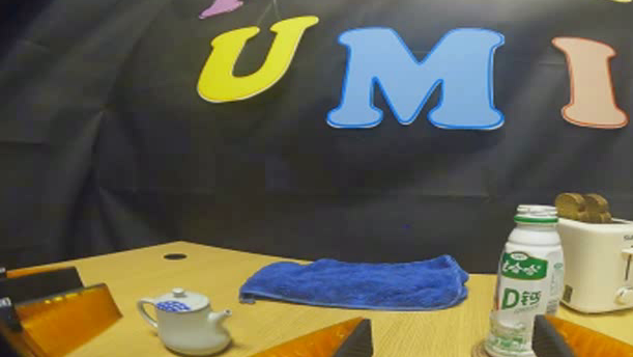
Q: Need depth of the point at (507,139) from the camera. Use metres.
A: 0.513
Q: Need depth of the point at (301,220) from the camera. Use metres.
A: 0.676
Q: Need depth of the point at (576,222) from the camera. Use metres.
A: 0.314
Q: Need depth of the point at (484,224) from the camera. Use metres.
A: 0.524
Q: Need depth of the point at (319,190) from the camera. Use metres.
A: 0.658
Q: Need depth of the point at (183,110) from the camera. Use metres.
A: 0.834
